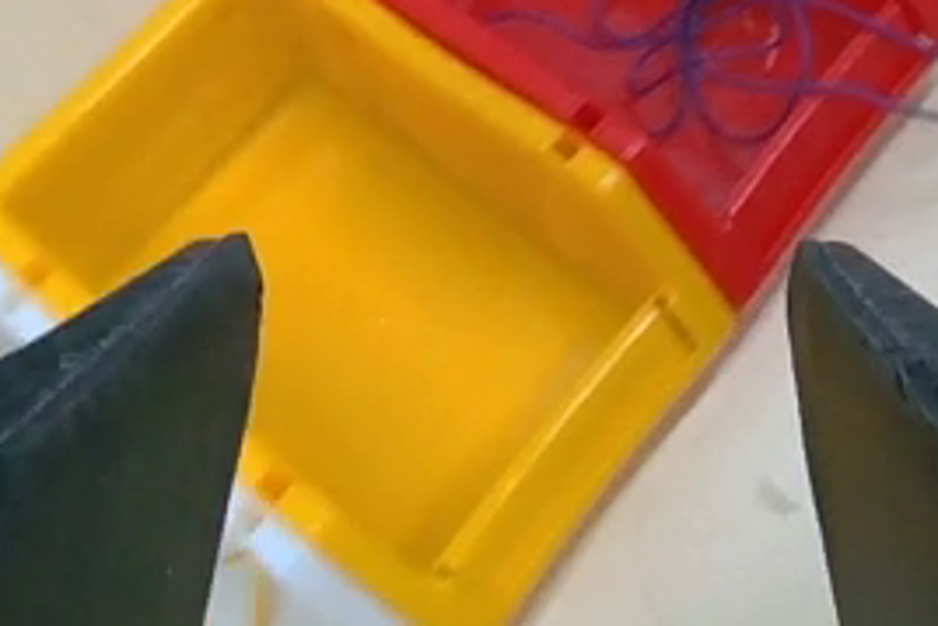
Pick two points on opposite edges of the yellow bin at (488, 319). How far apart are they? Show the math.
Actual size ≈ 18.2 cm
Opposite edges: (122, 46), (609, 483)
Size in the image = sqrt((609 - 122)^2 + (483 - 46)^2) = 654 px
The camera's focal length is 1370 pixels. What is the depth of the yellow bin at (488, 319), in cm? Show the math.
Distance from the camera = focal length * actual size / size in the image = 1370 * 18.2 / 654 = 38.1 cm
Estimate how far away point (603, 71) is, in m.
0.457
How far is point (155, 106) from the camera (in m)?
0.401
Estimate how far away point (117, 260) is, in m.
0.424
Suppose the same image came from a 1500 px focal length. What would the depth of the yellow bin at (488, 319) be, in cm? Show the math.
Distance from the camera = focal length * actual size / size in the image = 1500 * 18.2 / 654 = 41.7 cm
